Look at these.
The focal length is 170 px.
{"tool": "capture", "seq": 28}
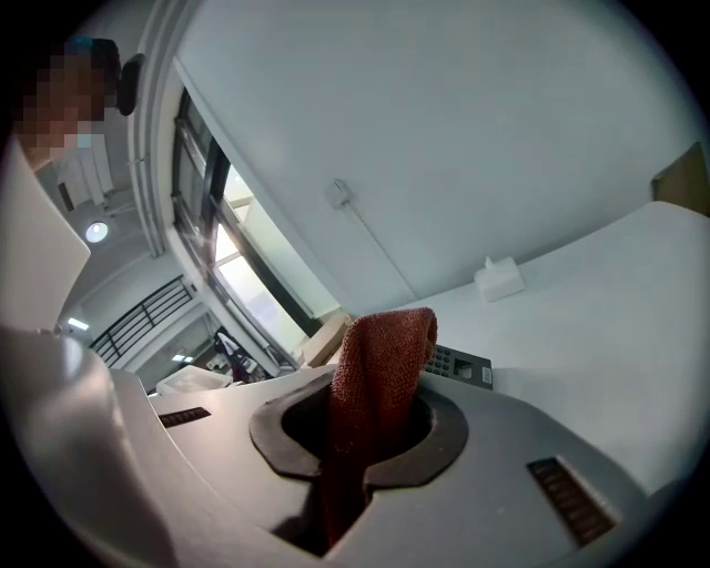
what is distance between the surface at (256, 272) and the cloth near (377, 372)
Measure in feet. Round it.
6 ft.
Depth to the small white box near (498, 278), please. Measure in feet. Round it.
1 ft.
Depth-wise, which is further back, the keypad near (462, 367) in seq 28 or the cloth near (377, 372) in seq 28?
The keypad.
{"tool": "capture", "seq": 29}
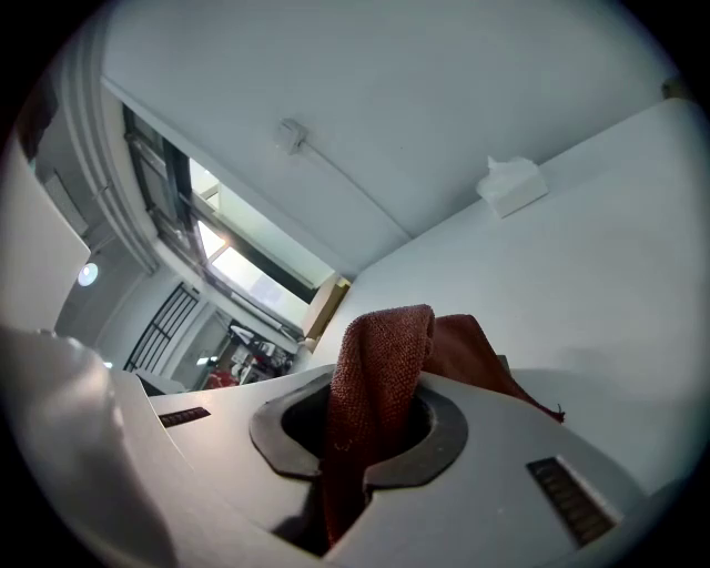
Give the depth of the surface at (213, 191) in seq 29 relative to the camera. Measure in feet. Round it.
4 ft.
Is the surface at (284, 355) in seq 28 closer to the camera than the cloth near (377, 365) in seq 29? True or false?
False.
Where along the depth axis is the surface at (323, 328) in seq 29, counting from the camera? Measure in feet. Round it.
2 ft.
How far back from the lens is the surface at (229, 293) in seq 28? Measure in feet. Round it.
8 ft.
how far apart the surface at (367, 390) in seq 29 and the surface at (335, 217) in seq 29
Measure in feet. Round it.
2 ft.
